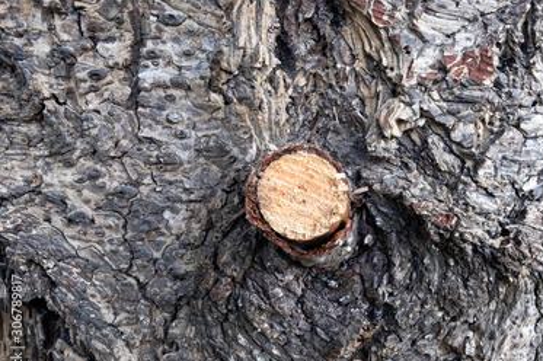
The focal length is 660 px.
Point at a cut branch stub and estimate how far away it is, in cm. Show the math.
Location: (303, 204)
Edge pixels: (271, 155), (339, 262)
Apparent span = sqrt((339 - 271)^2 + (262 - 155)^2) = 127 px
True span: about 5.0 cm
Depth = focal length * true span / apparent span = 660 * 5.0 / 127 = 26.0 cm
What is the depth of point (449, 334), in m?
0.287
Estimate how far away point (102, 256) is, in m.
0.280
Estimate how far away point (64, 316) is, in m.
0.280
